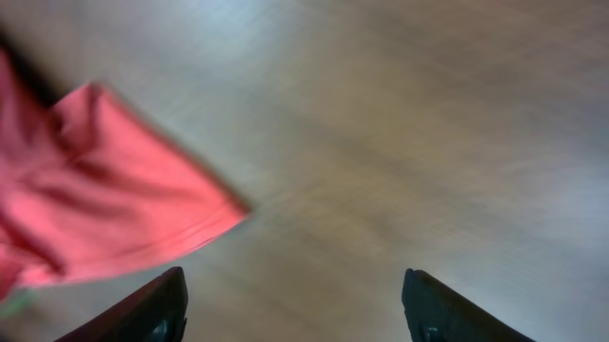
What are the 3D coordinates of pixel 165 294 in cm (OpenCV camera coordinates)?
(-3.5, 3.2, 7.9)

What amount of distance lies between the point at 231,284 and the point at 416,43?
194 millimetres

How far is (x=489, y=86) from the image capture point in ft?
0.46

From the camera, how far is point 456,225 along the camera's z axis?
164 millimetres

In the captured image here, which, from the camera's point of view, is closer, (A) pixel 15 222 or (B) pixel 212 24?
(B) pixel 212 24

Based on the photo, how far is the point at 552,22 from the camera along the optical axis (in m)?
0.13

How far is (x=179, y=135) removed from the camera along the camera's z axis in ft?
0.64

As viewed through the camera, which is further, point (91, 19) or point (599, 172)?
point (91, 19)

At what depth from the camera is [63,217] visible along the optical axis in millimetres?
246

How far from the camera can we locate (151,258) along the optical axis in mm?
236

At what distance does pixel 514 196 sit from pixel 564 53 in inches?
2.61

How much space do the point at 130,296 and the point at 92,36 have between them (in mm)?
188

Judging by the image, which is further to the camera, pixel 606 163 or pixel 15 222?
pixel 15 222

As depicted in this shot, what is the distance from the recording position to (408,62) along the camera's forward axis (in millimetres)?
146

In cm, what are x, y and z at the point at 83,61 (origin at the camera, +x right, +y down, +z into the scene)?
(-14.2, -7.1, 19.9)

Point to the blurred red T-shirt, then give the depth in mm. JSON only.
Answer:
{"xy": [105, 199], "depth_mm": 229}

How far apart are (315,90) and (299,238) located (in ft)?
0.30

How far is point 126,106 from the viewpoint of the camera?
0.20 meters
